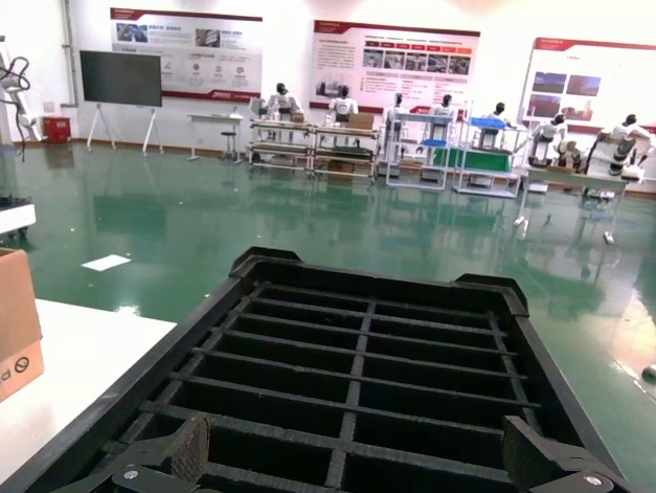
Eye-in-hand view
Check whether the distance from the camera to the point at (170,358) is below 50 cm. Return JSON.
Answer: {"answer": true}
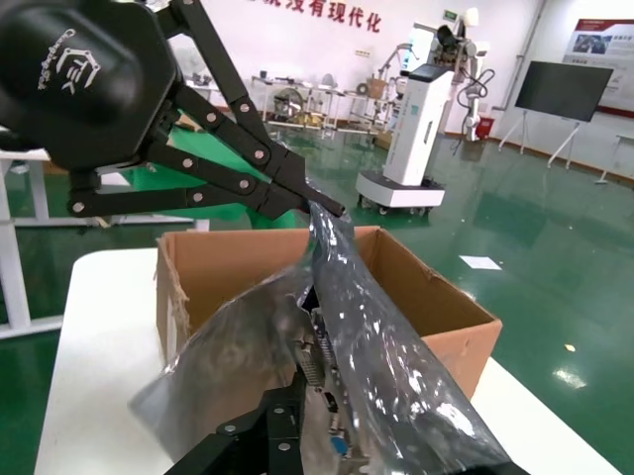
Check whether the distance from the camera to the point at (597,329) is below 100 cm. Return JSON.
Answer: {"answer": false}
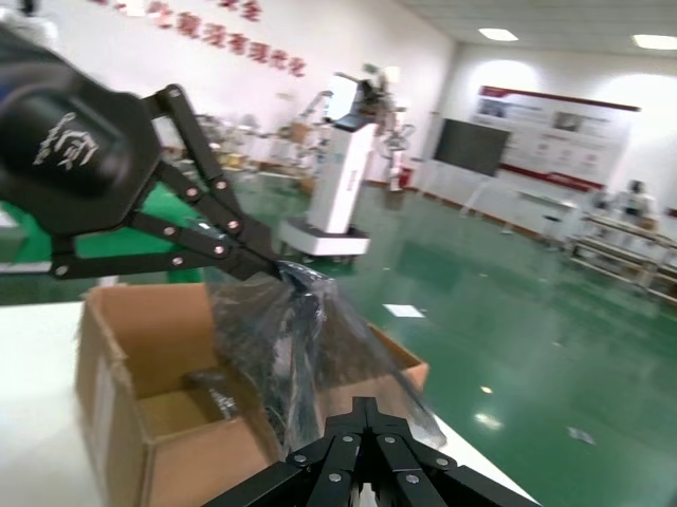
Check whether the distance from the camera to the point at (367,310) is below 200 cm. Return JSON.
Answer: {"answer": false}
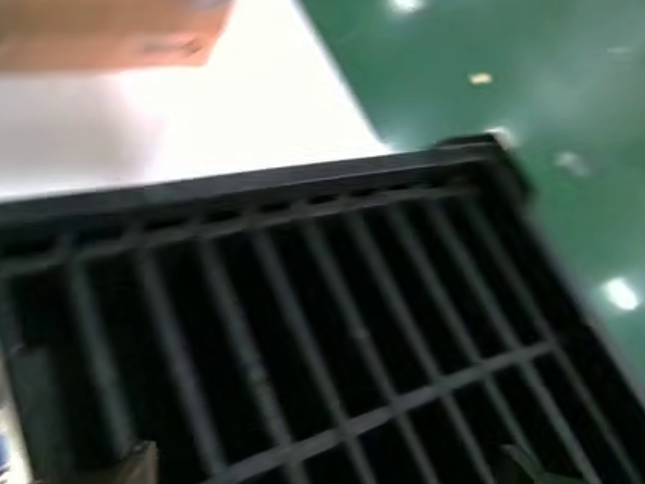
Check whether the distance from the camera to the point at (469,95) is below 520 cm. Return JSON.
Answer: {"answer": true}
